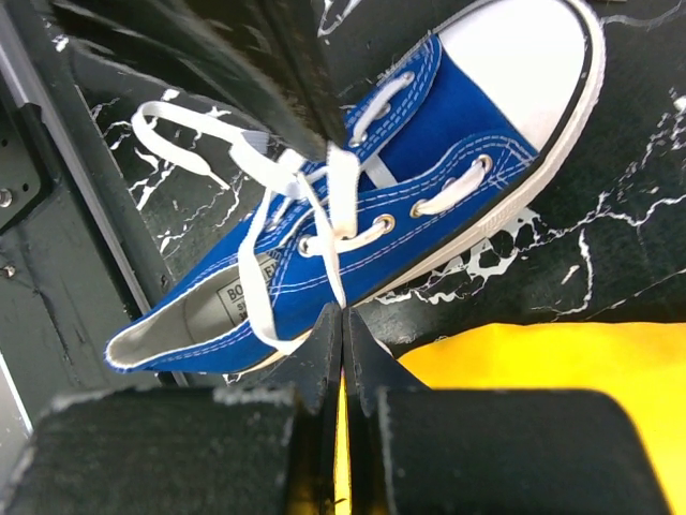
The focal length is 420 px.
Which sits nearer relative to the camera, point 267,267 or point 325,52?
point 267,267

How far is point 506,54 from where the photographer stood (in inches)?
6.70

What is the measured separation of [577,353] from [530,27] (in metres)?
0.136

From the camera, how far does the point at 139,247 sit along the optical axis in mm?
291

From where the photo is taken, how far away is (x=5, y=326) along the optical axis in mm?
314

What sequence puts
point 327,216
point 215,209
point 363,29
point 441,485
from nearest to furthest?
1. point 441,485
2. point 327,216
3. point 363,29
4. point 215,209

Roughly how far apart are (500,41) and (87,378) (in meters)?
0.323

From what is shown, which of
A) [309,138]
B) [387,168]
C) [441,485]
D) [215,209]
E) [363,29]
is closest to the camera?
[441,485]

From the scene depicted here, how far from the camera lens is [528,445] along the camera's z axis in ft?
0.102

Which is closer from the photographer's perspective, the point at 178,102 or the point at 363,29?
the point at 363,29

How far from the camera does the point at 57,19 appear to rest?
3.78 inches

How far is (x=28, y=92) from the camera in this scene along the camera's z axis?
31.3 cm

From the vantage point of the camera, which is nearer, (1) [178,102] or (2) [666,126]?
(2) [666,126]

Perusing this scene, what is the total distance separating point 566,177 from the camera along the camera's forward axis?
20.1cm

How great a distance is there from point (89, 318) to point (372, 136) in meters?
0.243

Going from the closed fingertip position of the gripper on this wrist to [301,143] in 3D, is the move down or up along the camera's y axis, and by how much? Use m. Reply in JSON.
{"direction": "up", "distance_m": 0.054}

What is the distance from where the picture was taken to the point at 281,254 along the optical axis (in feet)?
0.576

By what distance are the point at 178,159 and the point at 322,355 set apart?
220 mm

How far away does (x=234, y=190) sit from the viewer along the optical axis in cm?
25.8

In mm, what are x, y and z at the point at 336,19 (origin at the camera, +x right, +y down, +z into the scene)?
(-6, -137, 237)

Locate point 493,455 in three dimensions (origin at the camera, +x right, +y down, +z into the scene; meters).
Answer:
(0.011, 0.014, 0.031)

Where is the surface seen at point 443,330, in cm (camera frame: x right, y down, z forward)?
(5.0, 3.6, 22.0)

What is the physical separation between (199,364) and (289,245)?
77 mm

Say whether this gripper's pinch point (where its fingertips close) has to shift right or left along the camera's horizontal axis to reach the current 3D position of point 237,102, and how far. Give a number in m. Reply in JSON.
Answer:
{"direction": "left", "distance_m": 0.026}

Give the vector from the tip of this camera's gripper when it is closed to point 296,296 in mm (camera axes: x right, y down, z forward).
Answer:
(-20, -5, 30)

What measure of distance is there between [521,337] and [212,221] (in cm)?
18.8

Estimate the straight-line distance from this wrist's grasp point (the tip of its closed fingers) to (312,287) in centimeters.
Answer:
3.3
